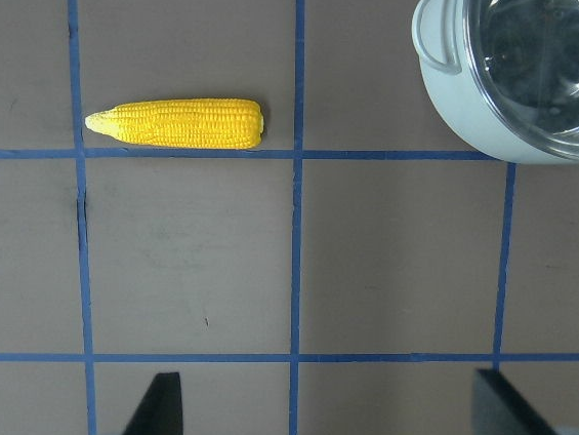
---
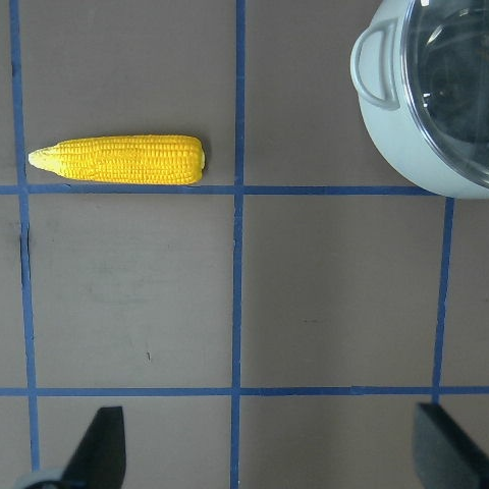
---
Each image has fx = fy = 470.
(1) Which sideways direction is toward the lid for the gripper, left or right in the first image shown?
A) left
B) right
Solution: B
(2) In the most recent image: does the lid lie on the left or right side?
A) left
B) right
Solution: B
